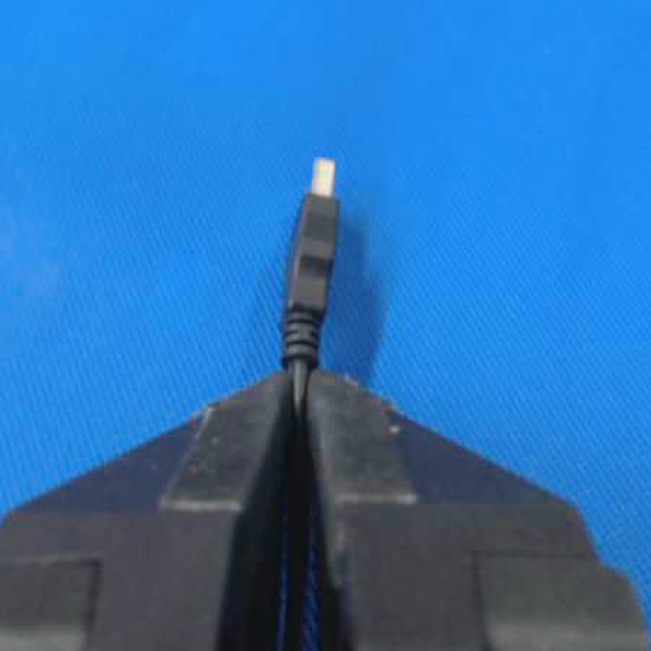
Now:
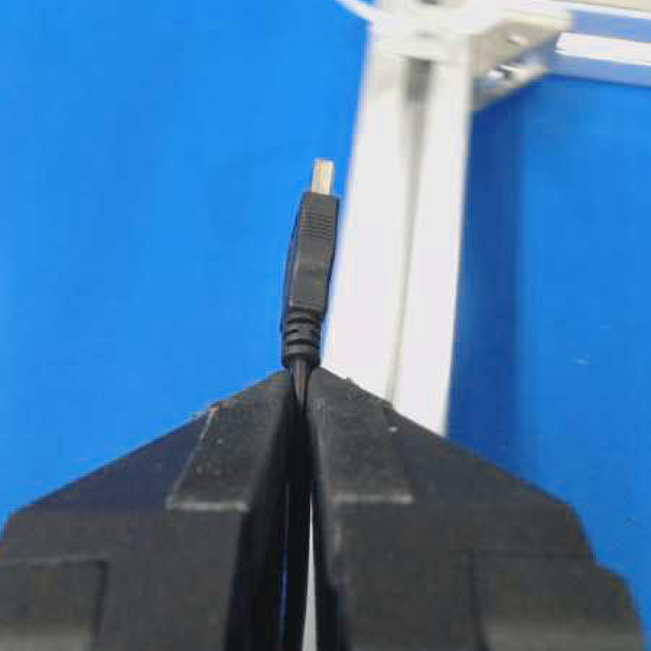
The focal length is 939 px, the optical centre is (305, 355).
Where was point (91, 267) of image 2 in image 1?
[556, 294]
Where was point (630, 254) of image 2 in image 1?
out of view
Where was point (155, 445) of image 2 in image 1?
on the gripper
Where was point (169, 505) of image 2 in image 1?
on the gripper
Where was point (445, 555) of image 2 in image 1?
on the gripper
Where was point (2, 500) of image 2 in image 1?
hidden
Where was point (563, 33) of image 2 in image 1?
out of view
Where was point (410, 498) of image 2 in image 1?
on the gripper
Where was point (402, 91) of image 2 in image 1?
out of view
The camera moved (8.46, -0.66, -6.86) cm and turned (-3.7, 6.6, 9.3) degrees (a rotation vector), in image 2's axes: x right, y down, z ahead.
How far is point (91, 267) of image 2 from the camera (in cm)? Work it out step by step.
Same point in image 1: (556, 294)
Lens distortion: small
Corrected for the turn = (556, 294) rotated by (3.7, -6.6, -9.3) degrees = (427, 204)
Parallax in x = 427 - 91 = 336 px
Pixels from centre = 427 - 305 = 122 px
Depth = (focal length · move right - pixels from centre · move ahead) / parallax = (939 · 8.46 - 122 · (-6.86)) / 336 = (7943.94 - (-836.92)) / 336 = 8780.86 / 336 = 26.1 cm
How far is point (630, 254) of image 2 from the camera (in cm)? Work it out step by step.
Same point in image 1: out of view, so can't triangulate
Depth ≈ 27.3 cm
